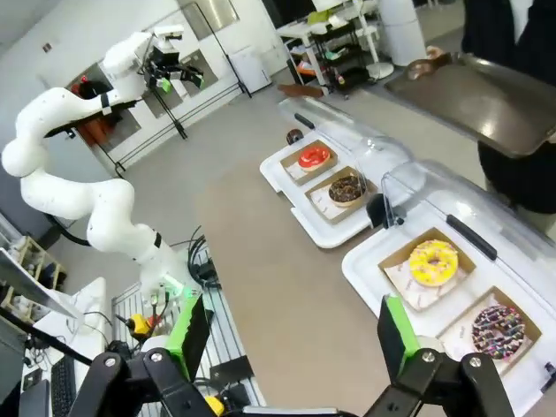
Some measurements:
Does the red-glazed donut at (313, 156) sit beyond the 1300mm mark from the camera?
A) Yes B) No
B
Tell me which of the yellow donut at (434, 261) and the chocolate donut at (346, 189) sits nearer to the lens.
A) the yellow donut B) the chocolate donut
A
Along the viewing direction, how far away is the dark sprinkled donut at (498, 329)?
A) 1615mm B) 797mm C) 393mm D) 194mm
C
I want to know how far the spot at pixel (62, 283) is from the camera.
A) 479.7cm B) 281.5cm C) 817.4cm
B
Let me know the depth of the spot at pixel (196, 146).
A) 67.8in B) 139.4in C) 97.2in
B
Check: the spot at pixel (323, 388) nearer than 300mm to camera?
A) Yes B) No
B
